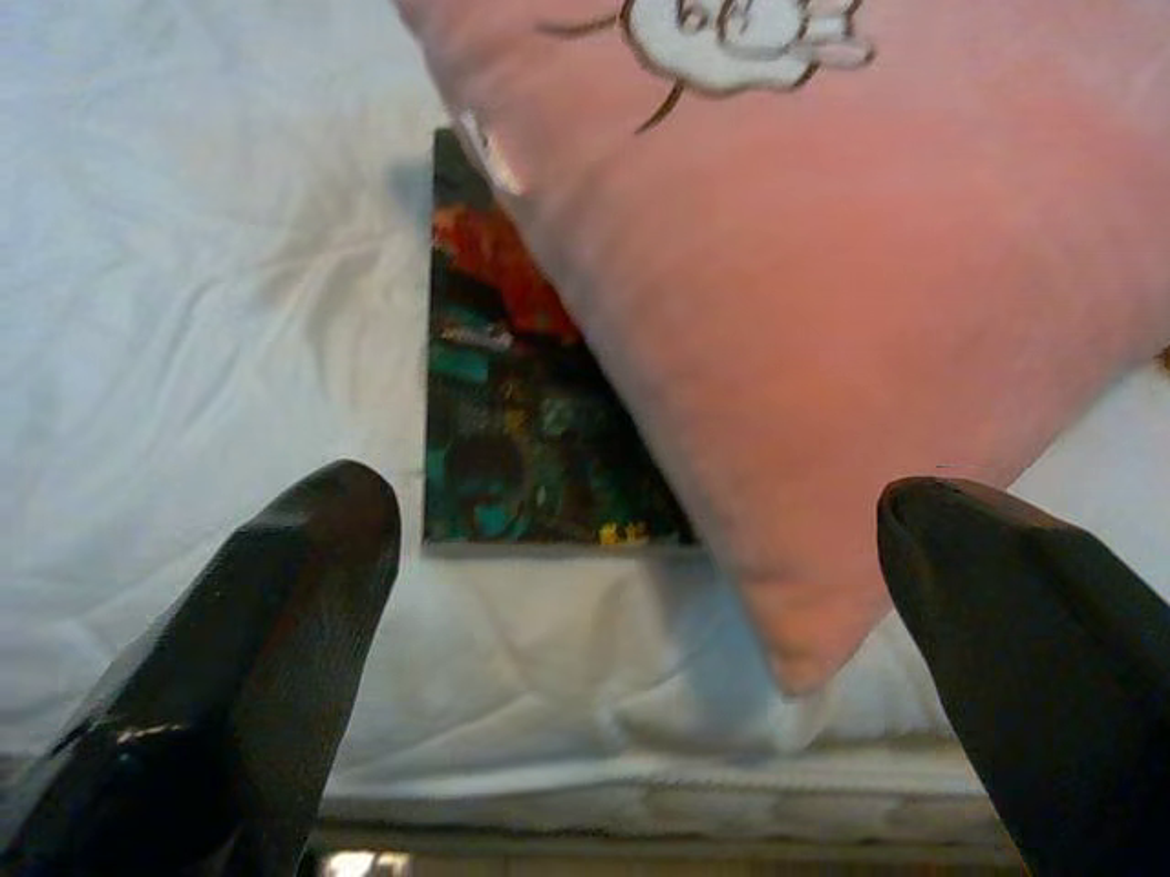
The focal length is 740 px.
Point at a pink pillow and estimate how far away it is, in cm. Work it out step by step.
Position in the image: (858, 276)
Edges: (783, 95), (783, 680)
Size in the image = 680 − 95 = 585 px
Actual size ≈ 17.9 cm
Depth = focal length × actual size / size in the image = 740 × 17.9 / 585 = 22.6 cm
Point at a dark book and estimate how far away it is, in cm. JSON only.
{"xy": [521, 441], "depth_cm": 29.5}
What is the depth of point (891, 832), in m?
0.391
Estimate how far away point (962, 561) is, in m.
0.084
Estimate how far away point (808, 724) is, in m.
0.314
